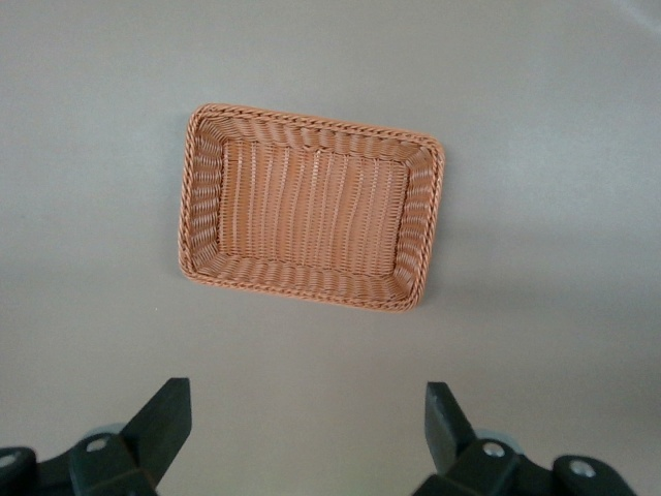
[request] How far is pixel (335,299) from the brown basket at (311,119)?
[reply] 0.244 m
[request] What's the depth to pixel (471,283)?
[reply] 0.613 m
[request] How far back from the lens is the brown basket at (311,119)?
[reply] 0.524 m
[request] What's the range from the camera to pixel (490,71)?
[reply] 0.562 m
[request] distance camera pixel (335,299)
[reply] 0.561 m
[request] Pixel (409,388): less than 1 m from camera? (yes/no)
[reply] yes
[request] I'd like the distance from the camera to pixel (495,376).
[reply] 0.636 m
